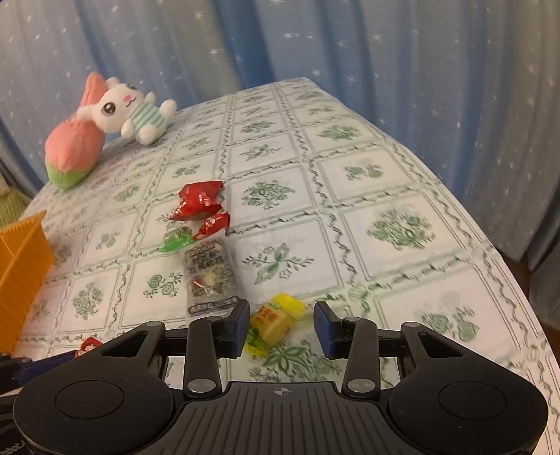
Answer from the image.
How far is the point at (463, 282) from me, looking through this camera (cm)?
About 15.5 cm.
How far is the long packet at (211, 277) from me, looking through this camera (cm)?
About 18.4 cm.
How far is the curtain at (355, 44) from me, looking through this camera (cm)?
About 57.7 cm.
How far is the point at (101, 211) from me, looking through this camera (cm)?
About 33.5 cm.
